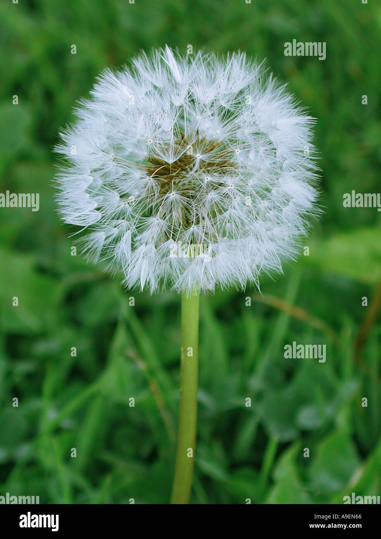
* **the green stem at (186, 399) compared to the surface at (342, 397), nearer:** The green stem at (186, 399)
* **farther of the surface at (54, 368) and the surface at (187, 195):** The surface at (54, 368)
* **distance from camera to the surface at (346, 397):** 8.3in
